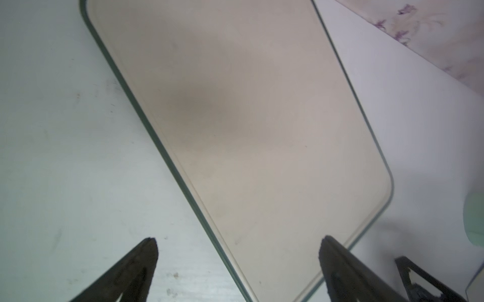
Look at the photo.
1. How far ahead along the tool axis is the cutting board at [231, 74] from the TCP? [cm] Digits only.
16.4
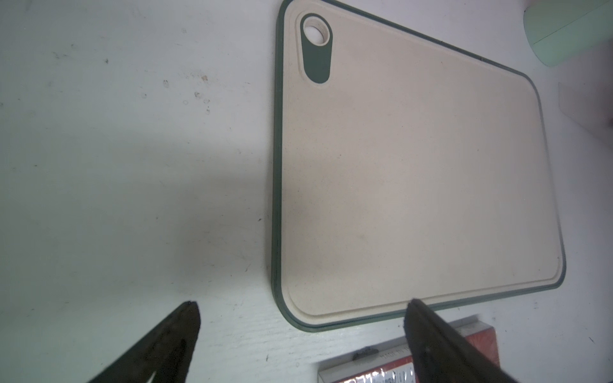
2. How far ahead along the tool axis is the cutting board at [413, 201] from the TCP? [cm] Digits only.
12.7
